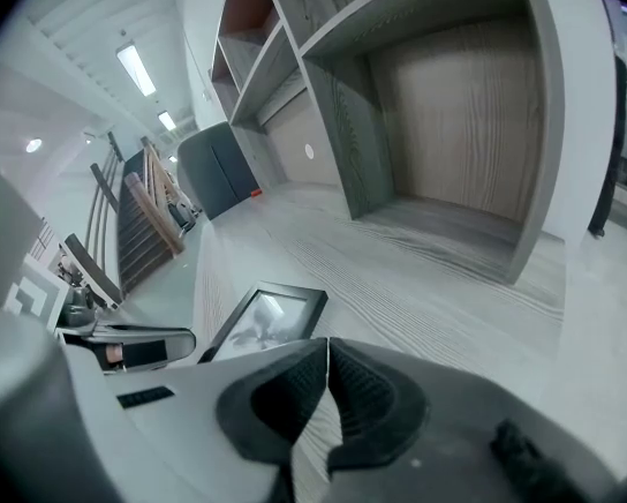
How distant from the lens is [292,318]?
0.175 meters

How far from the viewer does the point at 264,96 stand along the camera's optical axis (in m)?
0.439

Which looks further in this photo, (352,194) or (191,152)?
(191,152)

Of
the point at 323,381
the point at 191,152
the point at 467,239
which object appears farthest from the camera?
the point at 191,152

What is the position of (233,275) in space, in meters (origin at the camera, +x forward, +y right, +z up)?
(0.311, -0.150, -0.044)

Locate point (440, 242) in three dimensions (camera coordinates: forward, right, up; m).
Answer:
(0.189, 0.163, 0.012)

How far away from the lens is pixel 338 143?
0.236m

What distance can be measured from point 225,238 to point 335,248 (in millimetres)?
383

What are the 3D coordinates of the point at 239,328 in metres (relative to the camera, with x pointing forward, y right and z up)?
(0.190, -0.089, -0.090)

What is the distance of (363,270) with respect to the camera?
0.205 meters

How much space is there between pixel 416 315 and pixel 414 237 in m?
0.121

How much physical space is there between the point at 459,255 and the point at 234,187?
3.097ft

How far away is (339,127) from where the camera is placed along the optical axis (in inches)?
8.94

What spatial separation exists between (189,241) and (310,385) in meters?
3.176

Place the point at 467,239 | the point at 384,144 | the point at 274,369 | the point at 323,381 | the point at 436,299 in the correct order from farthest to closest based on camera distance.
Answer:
the point at 384,144 > the point at 467,239 > the point at 436,299 > the point at 323,381 > the point at 274,369

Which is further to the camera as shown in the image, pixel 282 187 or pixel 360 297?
pixel 282 187

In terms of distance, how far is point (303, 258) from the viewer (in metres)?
0.268

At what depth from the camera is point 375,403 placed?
0.197 ft

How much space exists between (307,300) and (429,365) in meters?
0.137

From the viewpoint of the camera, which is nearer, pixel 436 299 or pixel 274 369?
pixel 274 369

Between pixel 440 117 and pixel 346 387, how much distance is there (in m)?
0.335

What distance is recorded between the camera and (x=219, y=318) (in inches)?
9.09

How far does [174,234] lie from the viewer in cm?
217.5
